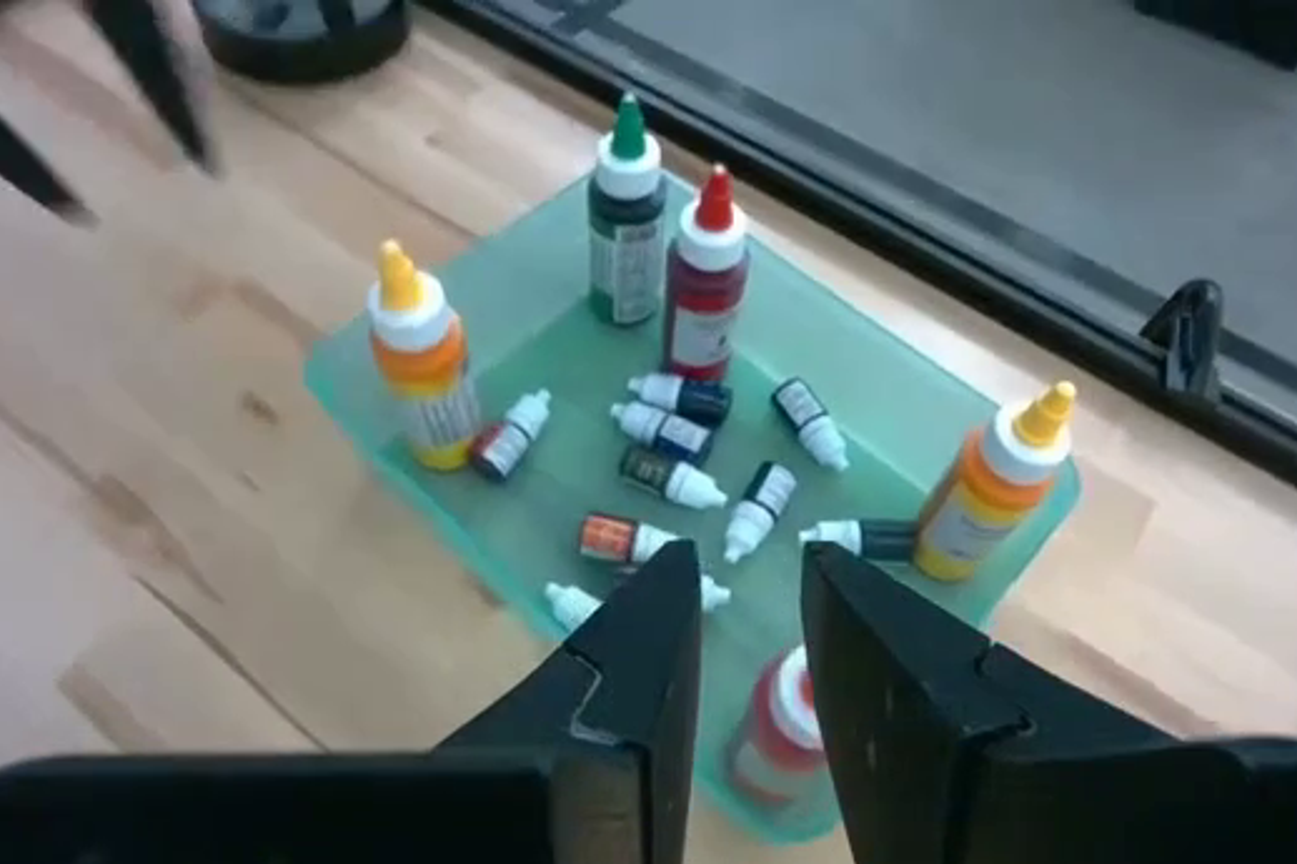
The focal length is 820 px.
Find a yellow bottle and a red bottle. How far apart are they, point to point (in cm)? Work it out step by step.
Yellow bottle: pixel (419, 336), depth ≈ 29.5 cm
Red bottle: pixel (707, 254), depth ≈ 32.4 cm
Difference across the image ≈ 11.1 cm
Depth difference = 32.4 - 29.5 = 2.9 cm
Distance = √(difference across the image² + depth difference²) = √(11.1² + 2.9²) = 11.5 cm
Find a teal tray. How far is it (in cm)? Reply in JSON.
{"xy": [907, 409], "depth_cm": 40.8}
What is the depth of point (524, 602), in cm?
33.8
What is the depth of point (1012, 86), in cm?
203.7
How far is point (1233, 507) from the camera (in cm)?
39.3
